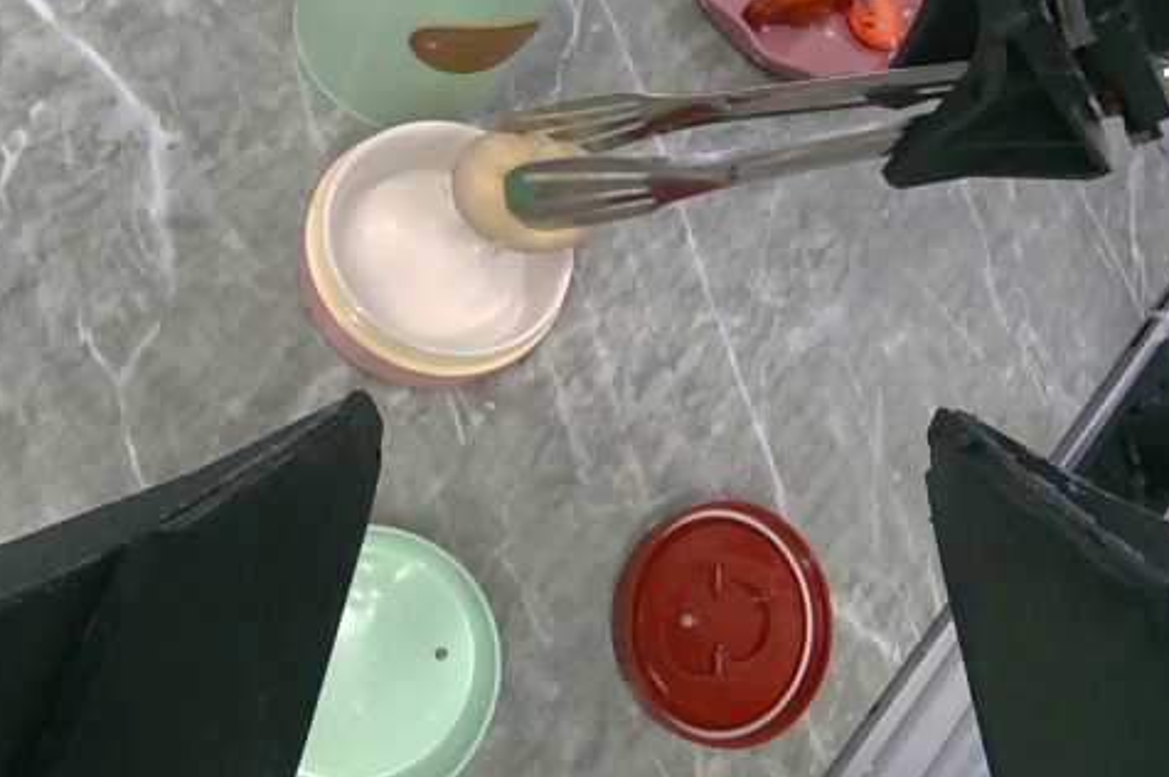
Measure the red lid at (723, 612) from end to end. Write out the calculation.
True size ≈ 11.5 cm
Edge pixels: (723, 502), (723, 746)
Apparent size = 746 − 502 = 244 px
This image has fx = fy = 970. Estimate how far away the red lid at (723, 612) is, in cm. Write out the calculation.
Distance = focal length × true size / apparent size = 970 × 11.5 / 244 = 45.7 cm
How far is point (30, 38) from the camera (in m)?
0.410
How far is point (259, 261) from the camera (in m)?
0.430
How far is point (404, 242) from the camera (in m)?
0.440
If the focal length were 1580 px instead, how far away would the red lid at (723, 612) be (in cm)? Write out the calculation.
Distance = focal length × true size / apparent size = 1580 × 11.5 / 244 = 74.5 cm
